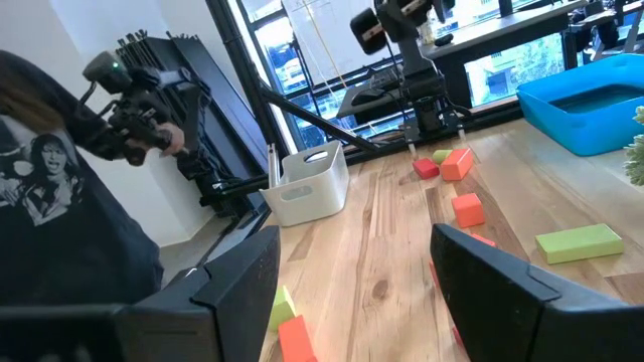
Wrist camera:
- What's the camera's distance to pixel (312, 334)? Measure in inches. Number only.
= 13.2
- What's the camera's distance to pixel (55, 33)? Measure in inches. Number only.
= 80.1
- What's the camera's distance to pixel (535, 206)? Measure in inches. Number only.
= 15.6
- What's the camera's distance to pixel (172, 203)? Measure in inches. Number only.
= 106.6
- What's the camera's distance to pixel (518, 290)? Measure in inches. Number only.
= 2.5
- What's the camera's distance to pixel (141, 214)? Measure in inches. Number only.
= 107.1
